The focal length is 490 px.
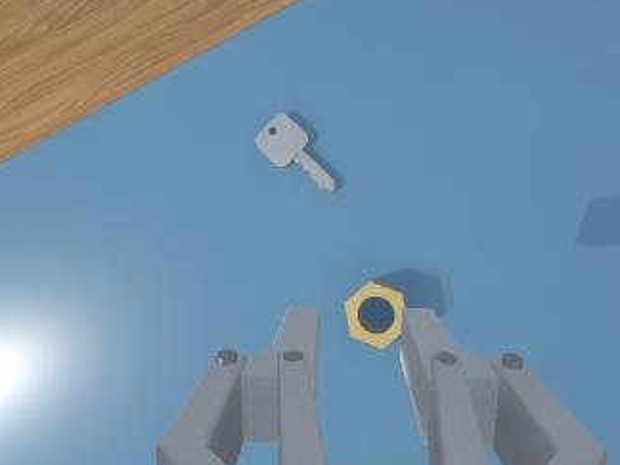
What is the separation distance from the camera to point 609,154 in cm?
20.5

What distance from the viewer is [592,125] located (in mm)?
207

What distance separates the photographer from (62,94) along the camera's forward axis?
50.61 inches

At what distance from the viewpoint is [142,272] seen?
254 mm

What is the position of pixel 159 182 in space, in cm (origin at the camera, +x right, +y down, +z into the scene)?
(-7.6, -2.6, 25.2)

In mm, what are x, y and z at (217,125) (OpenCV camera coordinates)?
(-46, -54, 245)

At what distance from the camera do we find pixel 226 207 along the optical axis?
0.24m

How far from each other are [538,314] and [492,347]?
0.081ft

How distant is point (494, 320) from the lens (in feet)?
0.71

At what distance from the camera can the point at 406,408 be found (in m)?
0.23

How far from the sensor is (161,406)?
0.825 ft
